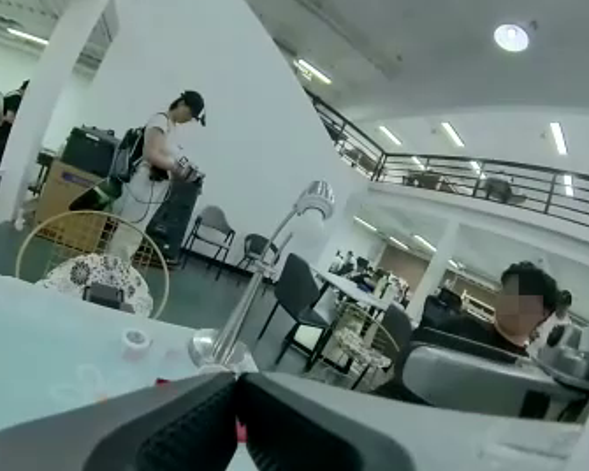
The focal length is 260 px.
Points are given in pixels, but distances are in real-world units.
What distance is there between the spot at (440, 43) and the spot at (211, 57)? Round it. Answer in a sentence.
A straight line from the spot at (440, 43) to the spot at (211, 57) would be 4.4 m long.
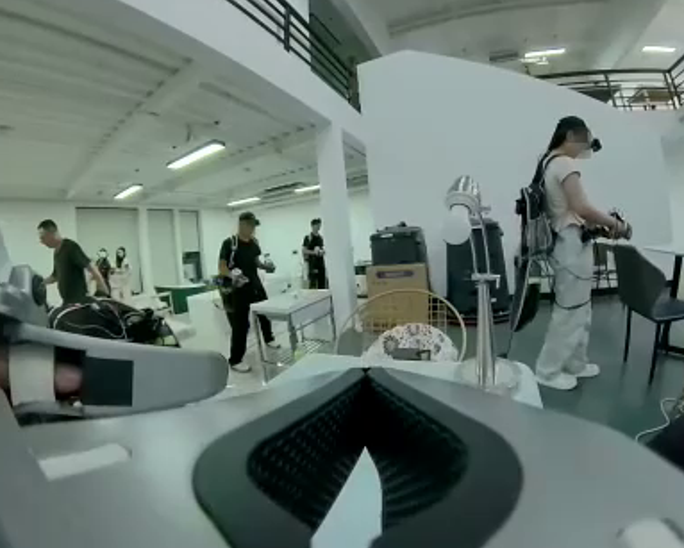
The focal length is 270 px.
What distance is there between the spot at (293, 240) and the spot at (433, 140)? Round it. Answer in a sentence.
A straight line from the spot at (293, 240) to the spot at (433, 140) would be 3.7 m long.
